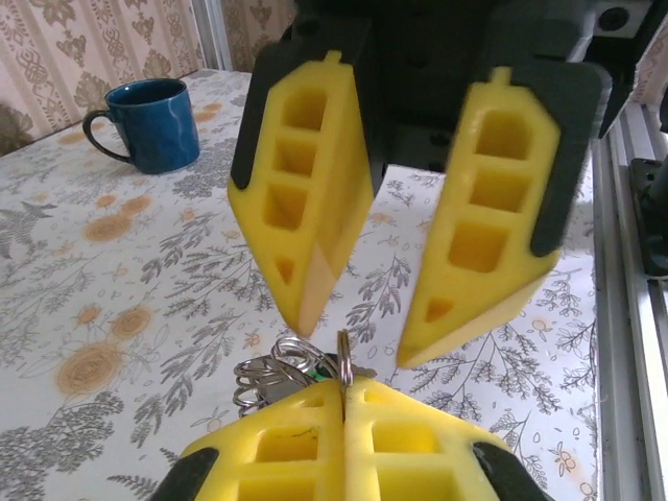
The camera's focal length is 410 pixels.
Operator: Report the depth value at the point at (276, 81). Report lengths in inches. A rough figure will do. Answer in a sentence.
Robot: Looking through the camera, the point at (276, 81) is about 4 in away.
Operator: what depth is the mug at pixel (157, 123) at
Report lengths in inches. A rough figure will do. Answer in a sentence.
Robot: From the lens, the mug at pixel (157, 123) is about 17 in away.
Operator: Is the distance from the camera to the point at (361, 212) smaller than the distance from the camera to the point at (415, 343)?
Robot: no
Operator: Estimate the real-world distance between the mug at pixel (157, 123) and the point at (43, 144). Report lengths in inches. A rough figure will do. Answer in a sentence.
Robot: The distance from the mug at pixel (157, 123) to the point at (43, 144) is 10 in.
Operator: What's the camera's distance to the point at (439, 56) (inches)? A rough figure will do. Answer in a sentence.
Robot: From where the picture was taken, the point at (439, 56) is about 4 in away.
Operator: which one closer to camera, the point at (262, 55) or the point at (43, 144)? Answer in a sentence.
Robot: In the comparison between the point at (262, 55) and the point at (43, 144), the closer to the camera is the point at (262, 55).
